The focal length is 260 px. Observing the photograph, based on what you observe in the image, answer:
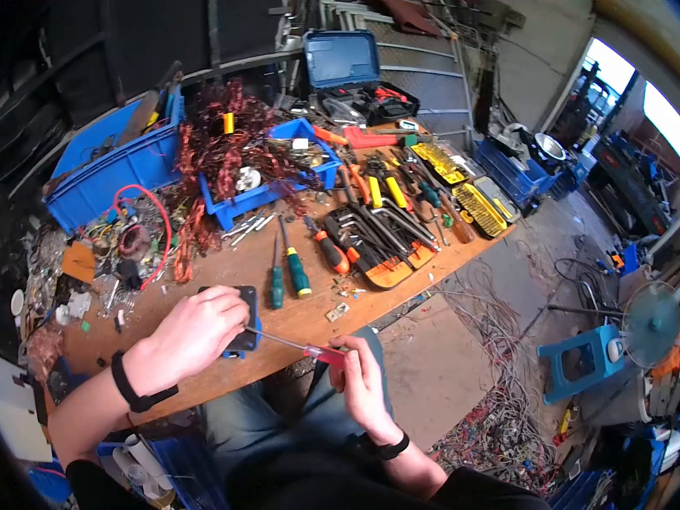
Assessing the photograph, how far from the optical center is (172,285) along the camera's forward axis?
458 mm

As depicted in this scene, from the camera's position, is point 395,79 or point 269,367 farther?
point 395,79

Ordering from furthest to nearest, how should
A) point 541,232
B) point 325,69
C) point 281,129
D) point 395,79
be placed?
point 541,232, point 395,79, point 325,69, point 281,129

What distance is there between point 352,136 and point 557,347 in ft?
4.812

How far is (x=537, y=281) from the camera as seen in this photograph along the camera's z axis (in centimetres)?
143.6

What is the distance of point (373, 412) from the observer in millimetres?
311

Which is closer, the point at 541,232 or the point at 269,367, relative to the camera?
the point at 269,367

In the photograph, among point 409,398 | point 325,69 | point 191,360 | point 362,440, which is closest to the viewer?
point 191,360

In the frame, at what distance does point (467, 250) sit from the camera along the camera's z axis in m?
0.594

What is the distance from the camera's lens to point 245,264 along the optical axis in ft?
1.707

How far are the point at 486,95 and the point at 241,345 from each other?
2.997m

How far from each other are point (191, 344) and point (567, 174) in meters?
2.922

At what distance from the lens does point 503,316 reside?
1.260m

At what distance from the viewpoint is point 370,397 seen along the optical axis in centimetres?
31.7

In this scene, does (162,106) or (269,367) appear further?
(162,106)

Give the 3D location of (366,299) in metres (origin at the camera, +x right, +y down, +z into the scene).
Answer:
(0.052, 0.088, 0.508)

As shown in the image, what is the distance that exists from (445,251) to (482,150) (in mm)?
1761

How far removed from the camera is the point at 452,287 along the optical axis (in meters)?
1.337

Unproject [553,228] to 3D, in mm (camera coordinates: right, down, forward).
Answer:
(1949, -239, 1786)

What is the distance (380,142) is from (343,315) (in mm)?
552

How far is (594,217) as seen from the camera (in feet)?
6.474

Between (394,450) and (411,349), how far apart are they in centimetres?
86.1

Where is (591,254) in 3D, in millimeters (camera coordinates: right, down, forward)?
(2395, 2, 1601)
